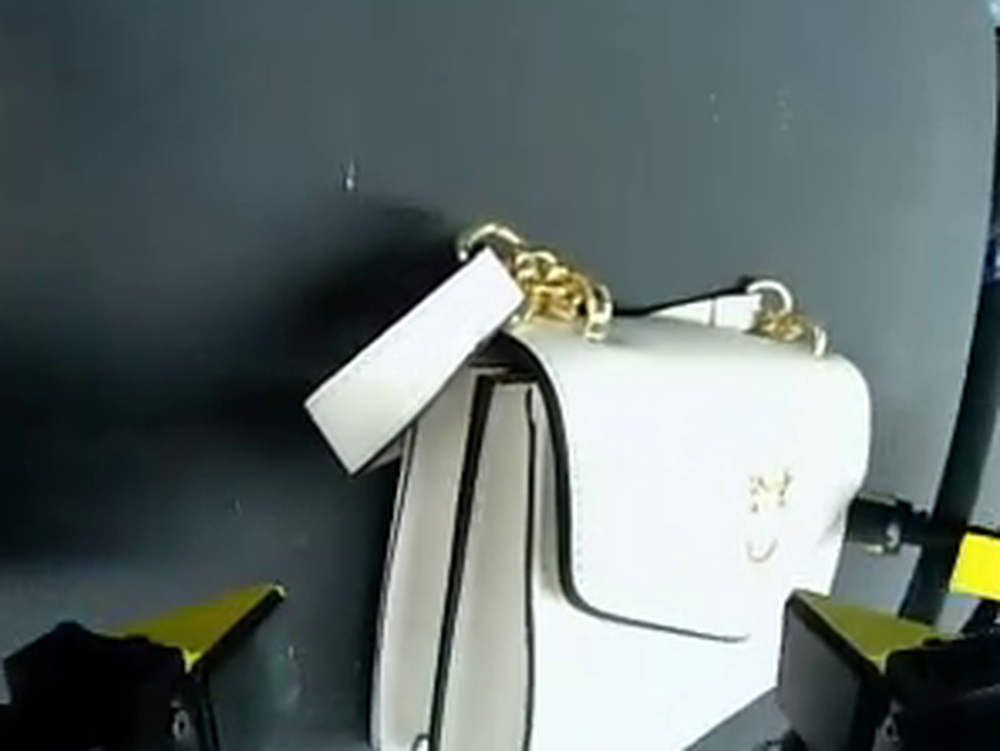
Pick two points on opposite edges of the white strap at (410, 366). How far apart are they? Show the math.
Physical size ≈ 5.3 cm
Endpoints: (326, 440), (512, 279)
Size in the image = √((512 - 326)² + (440 - 279)²) = 246 px
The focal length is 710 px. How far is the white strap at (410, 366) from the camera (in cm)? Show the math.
Distance from the camera = focal length · physical size / size in the image = 710 · 5.3 / 246 = 15.3 cm
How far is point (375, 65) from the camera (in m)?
0.161
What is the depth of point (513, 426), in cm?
16.4
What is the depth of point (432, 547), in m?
0.183
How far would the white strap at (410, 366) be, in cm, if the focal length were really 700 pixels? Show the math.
Distance from the camera = focal length · physical size / size in the image = 700 · 5.3 / 246 = 15.1 cm
